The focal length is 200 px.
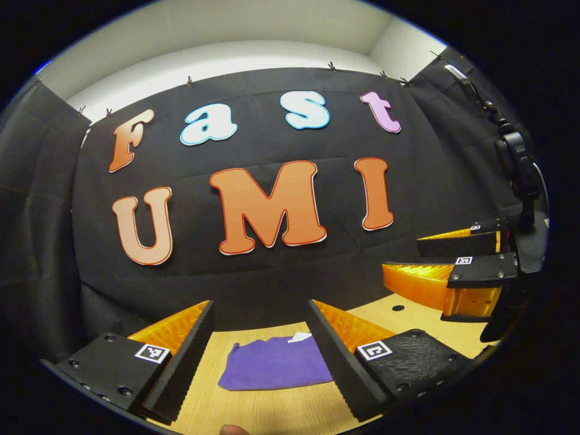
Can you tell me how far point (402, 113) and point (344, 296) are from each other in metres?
1.18

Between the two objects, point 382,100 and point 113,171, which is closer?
point 113,171

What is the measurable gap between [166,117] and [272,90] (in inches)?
21.06

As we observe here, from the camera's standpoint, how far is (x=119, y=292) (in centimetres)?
59.1

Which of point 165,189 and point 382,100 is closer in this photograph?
point 165,189

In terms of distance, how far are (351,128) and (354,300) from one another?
2.879 feet

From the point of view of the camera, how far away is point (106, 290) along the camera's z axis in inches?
22.45

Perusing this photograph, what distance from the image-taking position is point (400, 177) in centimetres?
81.0

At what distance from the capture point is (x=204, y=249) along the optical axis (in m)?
0.67

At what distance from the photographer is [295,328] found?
68.6cm

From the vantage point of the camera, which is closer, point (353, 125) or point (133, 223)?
point (133, 223)

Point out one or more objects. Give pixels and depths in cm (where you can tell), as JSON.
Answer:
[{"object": "tabletop", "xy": [398, 308], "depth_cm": 63.5}, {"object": "wooden table", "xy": [259, 414]}, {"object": "purple garment", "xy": [274, 370]}]

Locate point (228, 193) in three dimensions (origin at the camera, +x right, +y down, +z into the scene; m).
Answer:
(-0.224, -0.103, 0.675)

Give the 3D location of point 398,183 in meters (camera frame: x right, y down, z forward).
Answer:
(0.521, -0.178, 0.804)

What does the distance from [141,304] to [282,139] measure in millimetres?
1055

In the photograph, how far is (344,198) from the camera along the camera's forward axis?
75.1 centimetres

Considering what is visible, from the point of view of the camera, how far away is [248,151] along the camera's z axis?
71.1 centimetres

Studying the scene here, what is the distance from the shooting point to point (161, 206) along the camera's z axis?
64.3 centimetres
